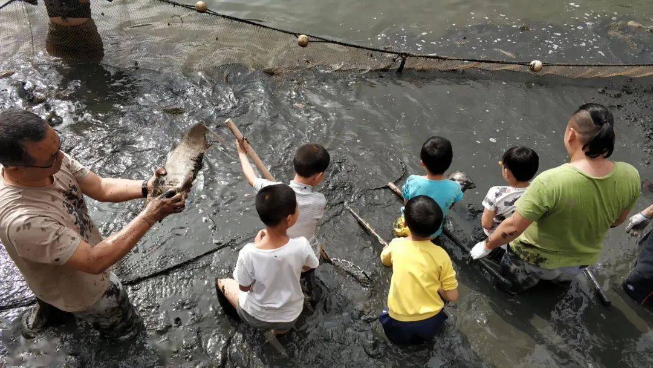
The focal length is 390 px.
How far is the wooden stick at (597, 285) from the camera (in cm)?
362.1
